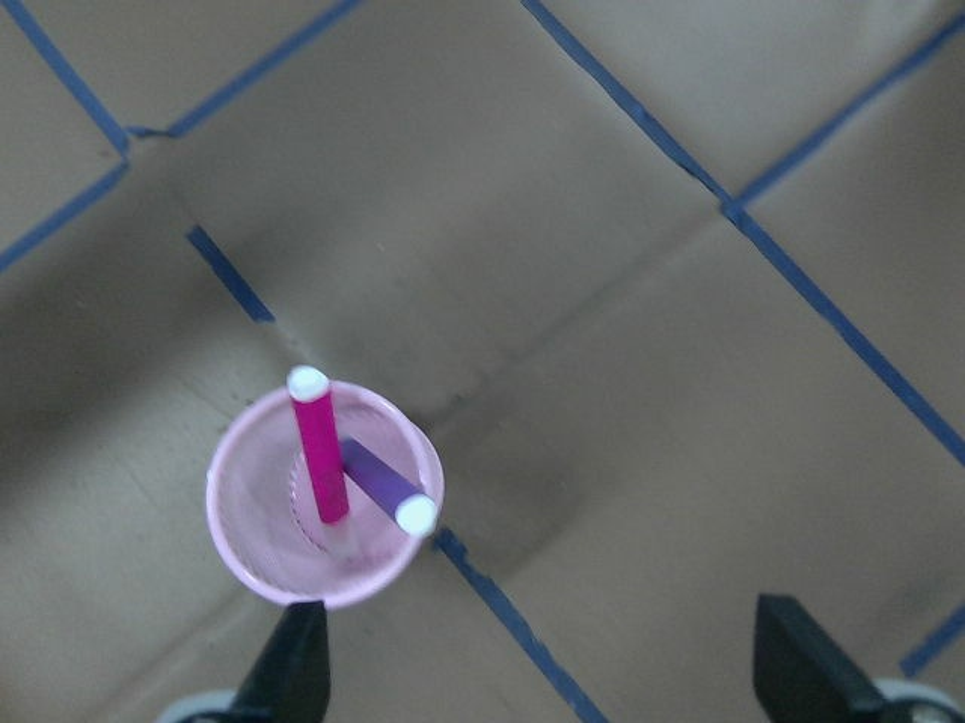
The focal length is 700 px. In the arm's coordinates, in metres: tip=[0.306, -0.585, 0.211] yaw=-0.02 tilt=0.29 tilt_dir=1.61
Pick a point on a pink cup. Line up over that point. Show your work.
Pink cup: at (266, 527)
Going straight down, the gripper lands at: (519, 553)
Error right in the image: about -0.112 m
Error up in the image: about 0.018 m
Image right, in the arm's axes = (cos(yaw), sin(yaw)) = (cos(-0.02), sin(-0.02)) = (1.000, -0.020)
Image up, in the arm's axes = (-sin(yaw), cos(yaw)) = (0.020, 1.000)
Move = error right * image right + error up * image up = -0.112 * (1.000, -0.020) + 0.018 * (0.020, 1.000) = (-0.112, 0.020) m
Goal = tip + move = (0.306, -0.585) + (-0.112, 0.020) = (0.194, -0.565) m
Length of the move = sqrt((-0.112)^2 + 0.020^2) = 0.114 m
Lined up to begin with (within 0.02 m)? 0.114 >= 0.02, so no
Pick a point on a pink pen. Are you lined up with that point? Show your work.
Pink pen: at (309, 390)
Going straight down, the gripper lands at: (519, 553)
Error right in the image: about -0.080 m
Error up in the image: about 0.069 m
Image right, in the arm's axes = (cos(yaw), sin(yaw)) = (cos(-0.02), sin(-0.02)) = (1.000, -0.020)
Image up, in the arm's axes = (-sin(yaw), cos(yaw)) = (0.020, 1.000)
Move = error right * image right + error up * image up = -0.080 * (1.000, -0.020) + 0.069 * (0.020, 1.000) = (-0.079, 0.071) m
Goal = tip + move = (0.306, -0.585) + (-0.079, 0.071) = (0.227, -0.514) m
Length of the move = sqrt((-0.079)^2 + 0.071^2) = 0.106 m
Lined up (within 0.02 m)? 0.106 >= 0.02, so no
